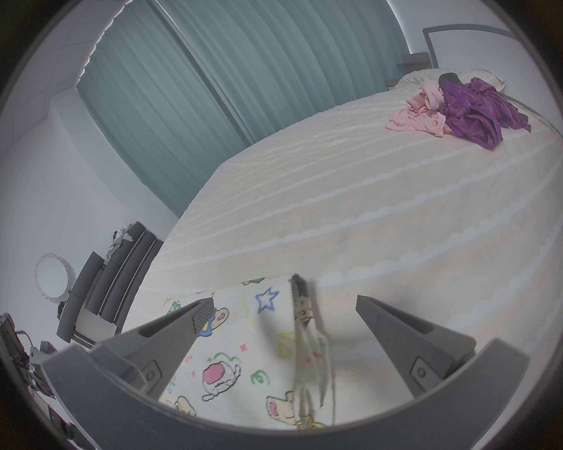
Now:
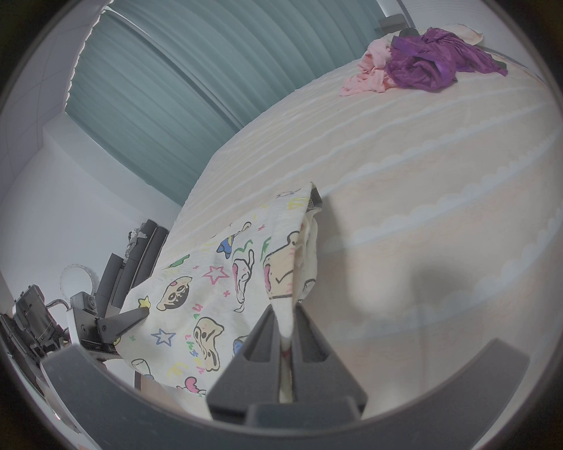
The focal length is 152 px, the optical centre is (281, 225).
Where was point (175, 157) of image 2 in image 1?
[176, 160]
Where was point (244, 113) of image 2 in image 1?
[258, 127]
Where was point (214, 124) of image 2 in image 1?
[224, 133]
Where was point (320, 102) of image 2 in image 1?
[365, 131]
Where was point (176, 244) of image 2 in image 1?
[173, 268]
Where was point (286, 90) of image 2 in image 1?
[303, 111]
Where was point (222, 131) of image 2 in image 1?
[231, 142]
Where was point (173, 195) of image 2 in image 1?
[168, 200]
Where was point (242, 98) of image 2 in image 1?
[258, 111]
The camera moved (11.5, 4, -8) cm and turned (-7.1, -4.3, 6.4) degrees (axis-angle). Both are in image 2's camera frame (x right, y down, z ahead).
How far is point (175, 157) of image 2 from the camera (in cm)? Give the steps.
Same point in image 1: (176, 160)
Lens distortion: too large to triangulate
Depth: about 154.5 cm
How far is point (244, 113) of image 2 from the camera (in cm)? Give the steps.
Same point in image 1: (258, 127)
Lens distortion: too large to triangulate
Depth: about 121.3 cm
